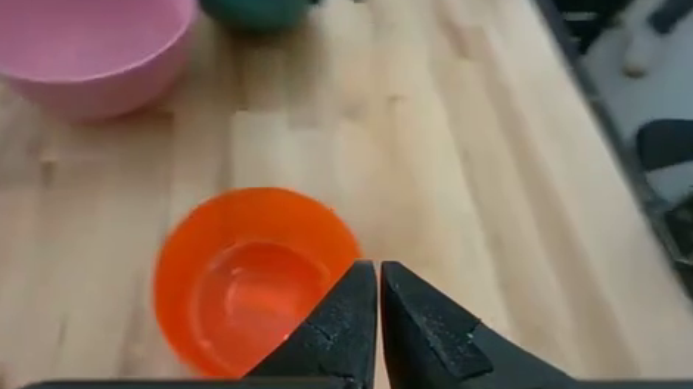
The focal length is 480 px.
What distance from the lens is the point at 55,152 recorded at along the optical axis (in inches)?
13.27

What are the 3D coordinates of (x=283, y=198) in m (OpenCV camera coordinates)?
(-0.039, 0.002, 0.296)

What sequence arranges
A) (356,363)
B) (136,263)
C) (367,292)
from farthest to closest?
(136,263) → (367,292) → (356,363)

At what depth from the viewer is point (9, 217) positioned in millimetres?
306

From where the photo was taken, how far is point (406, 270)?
0.331 ft

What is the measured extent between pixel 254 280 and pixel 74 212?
131 millimetres

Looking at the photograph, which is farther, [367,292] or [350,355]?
[367,292]

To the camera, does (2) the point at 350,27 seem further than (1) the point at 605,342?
Yes

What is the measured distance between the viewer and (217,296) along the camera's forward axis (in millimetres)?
295

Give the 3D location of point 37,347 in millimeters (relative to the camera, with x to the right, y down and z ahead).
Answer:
(-178, 88, 268)

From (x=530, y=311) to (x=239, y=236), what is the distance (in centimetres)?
20.0

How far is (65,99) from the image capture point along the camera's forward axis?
29.9cm

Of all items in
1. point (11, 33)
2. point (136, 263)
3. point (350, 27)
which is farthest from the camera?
point (350, 27)

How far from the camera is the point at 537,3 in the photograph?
0.52 meters

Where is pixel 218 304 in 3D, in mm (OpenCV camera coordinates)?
(-79, 68, 293)

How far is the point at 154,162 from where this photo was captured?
344 mm

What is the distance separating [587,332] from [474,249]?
9.0 cm

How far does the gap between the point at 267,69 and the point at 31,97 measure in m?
0.18

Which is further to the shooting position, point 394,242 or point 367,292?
point 394,242

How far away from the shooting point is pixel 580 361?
308 mm

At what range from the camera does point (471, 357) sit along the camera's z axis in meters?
0.06

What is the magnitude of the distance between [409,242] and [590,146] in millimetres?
196

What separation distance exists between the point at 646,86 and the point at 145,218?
5.801 ft
